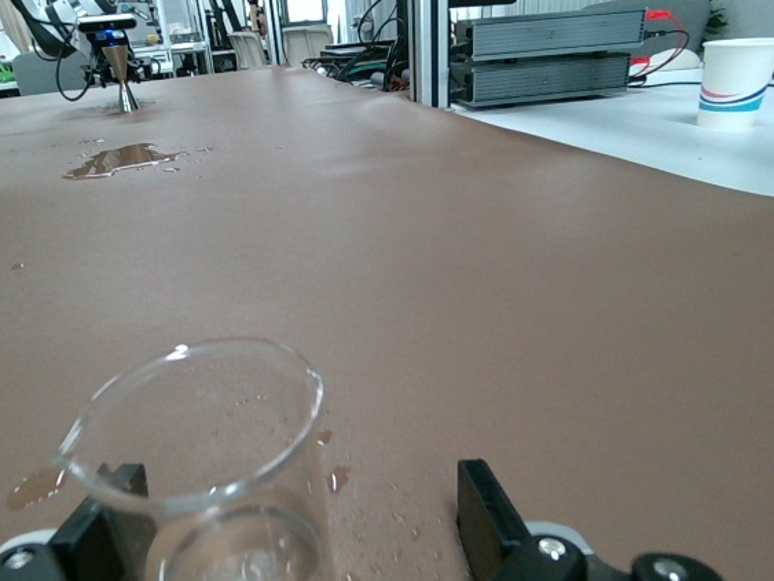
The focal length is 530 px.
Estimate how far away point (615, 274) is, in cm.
27.0
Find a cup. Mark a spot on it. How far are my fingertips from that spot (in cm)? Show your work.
Where the fingertips would meet: at (302, 468), depth ≈ 16.4 cm
Cup: at (216, 416), depth ≈ 19.6 cm
Forward = object depth - fingertip depth = 19.6 - 16.4 = 3.2 cm
Right of the fingertips ≈ -3.4 cm
Down from the fingertips ≈ -0.7 cm
Total distance = √(forward² + right² + down²) = √(3.2² + (-3.4)² + (-0.7)²) = 4.7 cm
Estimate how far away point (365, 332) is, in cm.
24.0
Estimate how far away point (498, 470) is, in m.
0.16
